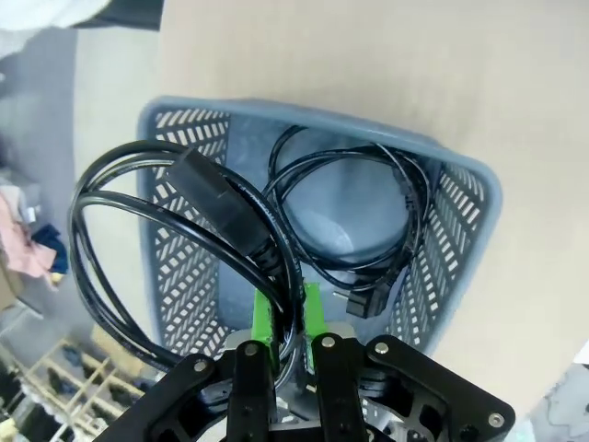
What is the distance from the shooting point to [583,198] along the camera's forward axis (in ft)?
0.803

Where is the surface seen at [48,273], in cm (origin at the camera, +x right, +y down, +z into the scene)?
(-173.9, 33.1, 188.4)

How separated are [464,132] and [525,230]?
12.0 centimetres

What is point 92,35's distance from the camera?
1216 millimetres

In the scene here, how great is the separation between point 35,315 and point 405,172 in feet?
11.451

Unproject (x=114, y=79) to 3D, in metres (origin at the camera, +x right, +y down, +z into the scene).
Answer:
(-0.839, -0.679, 1.290)

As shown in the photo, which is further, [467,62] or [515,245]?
[515,245]

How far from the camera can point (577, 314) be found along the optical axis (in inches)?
11.55

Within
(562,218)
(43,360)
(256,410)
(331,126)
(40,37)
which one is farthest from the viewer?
(43,360)

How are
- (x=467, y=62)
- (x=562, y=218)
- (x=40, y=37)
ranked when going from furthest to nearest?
(x=40, y=37) > (x=562, y=218) > (x=467, y=62)

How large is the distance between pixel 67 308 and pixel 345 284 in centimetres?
266.9

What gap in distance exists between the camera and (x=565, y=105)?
21.8cm

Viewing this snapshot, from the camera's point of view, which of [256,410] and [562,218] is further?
[562,218]

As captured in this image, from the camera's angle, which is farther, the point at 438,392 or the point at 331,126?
the point at 331,126

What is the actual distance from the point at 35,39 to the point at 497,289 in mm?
2294

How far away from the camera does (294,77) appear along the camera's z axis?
0.907ft

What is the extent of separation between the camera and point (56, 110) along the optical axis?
144.4cm

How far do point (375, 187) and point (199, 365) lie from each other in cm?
23.9

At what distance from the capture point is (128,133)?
4.554 ft

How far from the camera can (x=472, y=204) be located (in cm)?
18.5

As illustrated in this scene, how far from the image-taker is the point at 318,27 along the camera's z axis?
25.2cm

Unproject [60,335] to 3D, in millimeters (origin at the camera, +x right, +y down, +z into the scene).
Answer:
(-2154, 1005, 2410)
